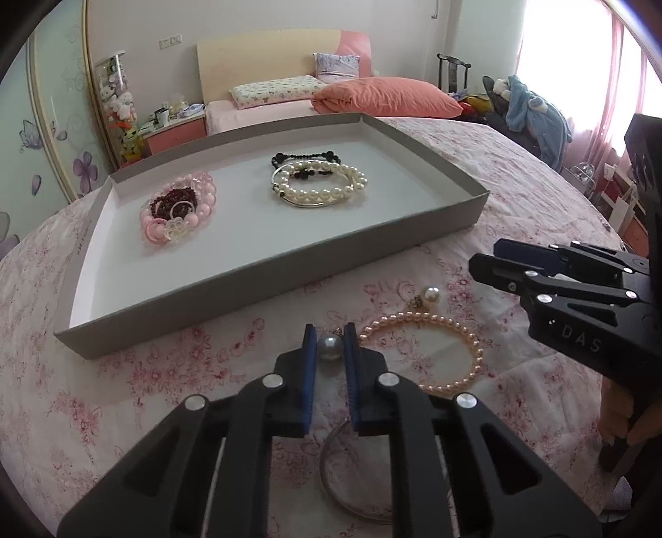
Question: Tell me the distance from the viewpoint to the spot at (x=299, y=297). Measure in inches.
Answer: 5.7 in

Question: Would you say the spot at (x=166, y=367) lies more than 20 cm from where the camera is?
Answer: no

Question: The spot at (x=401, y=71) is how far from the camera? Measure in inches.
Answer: 79.4 in

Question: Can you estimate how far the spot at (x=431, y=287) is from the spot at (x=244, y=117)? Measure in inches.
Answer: 59.5 in

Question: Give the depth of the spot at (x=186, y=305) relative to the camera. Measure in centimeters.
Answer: 11.3 cm

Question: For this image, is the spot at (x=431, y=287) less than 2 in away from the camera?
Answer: no

